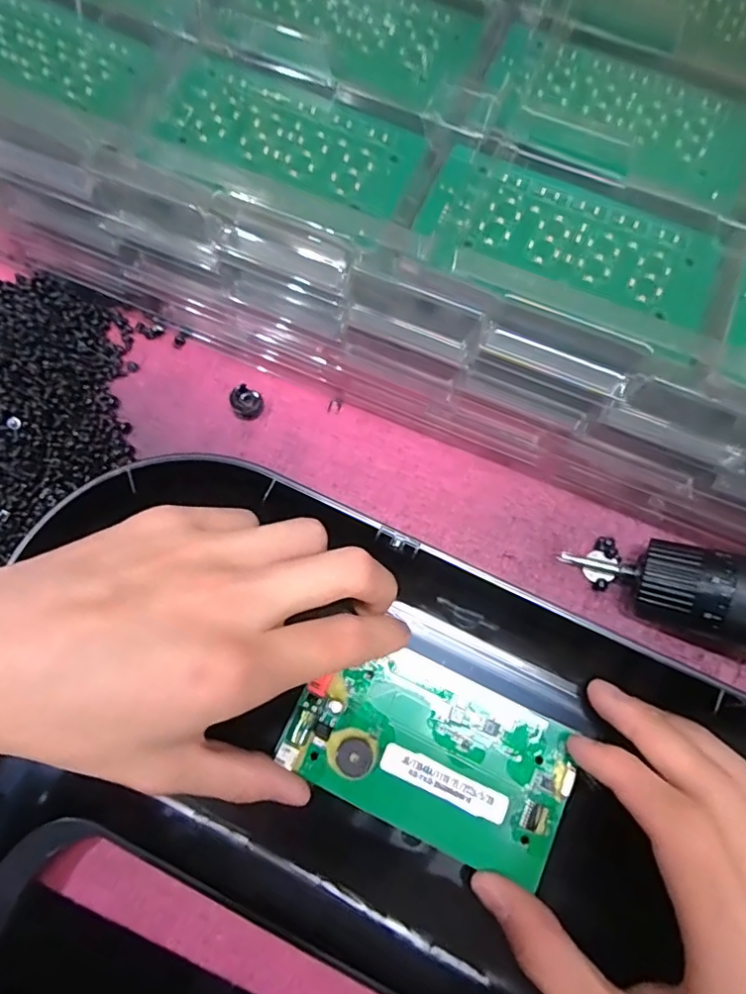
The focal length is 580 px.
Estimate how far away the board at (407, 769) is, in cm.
22.4
